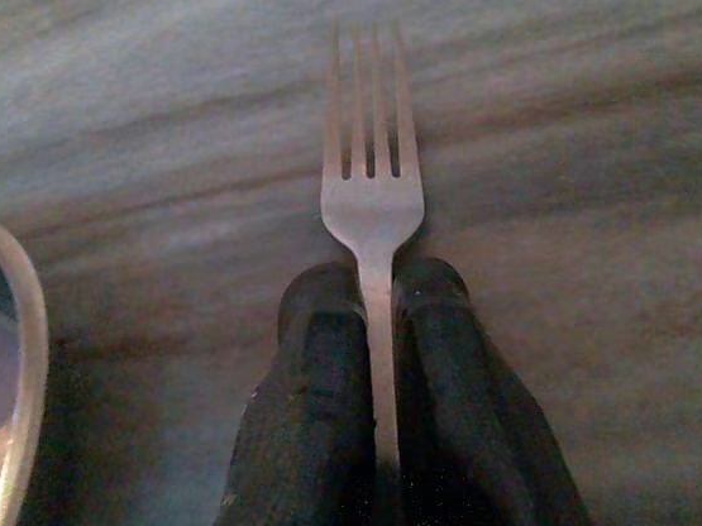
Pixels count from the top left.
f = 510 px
Prompt: What distance is the fork at (x=371, y=175) from the camera at?
Response: 12 cm

Prompt: What's the range from the camera to the spot at pixel (x=176, y=166)?
Response: 14 cm

Prompt: Taking the spot at pixel (x=450, y=325) as the reference, how far behind it is the spot at pixel (x=457, y=142) in depth?
Response: 4 cm

Prompt: Measure how far the spot at pixel (x=176, y=166) and the fork at (x=371, y=175) are from each other.
Response: 6 cm

